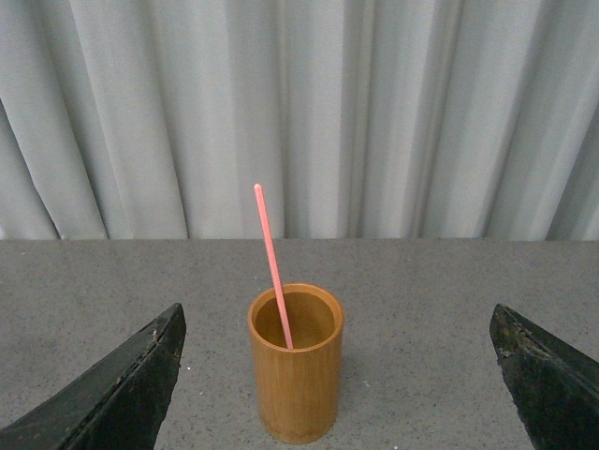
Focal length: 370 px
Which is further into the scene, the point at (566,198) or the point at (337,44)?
The point at (566,198)
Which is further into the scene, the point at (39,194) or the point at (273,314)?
The point at (39,194)
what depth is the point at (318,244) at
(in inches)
Approximately 25.2 inches
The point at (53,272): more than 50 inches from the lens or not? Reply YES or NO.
NO
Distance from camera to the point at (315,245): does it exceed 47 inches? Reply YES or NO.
NO
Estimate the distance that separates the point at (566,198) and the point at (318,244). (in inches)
Approximately 17.3 inches
